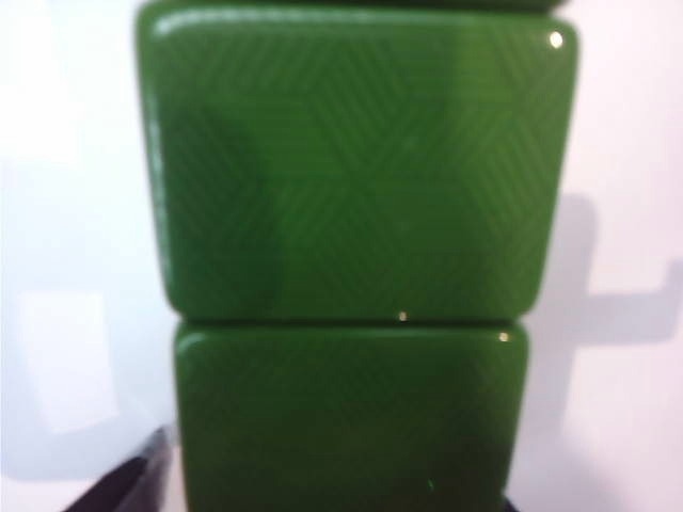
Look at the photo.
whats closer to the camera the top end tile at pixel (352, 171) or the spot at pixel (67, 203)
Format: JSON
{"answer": "top end tile at pixel (352, 171)"}
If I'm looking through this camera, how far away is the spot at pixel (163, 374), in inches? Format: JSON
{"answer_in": 4.3}
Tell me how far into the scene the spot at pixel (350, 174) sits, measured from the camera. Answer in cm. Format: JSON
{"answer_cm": 5.1}
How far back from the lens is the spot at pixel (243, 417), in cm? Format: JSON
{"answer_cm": 6.2}
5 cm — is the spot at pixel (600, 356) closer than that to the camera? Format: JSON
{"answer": false}
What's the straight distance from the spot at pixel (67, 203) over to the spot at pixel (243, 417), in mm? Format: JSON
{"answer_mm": 62}
